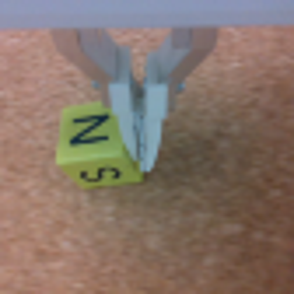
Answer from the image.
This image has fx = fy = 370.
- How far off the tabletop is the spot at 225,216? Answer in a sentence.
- It's 0 centimetres up.
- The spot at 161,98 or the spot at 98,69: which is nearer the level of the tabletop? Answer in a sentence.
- The spot at 161,98 is lower.
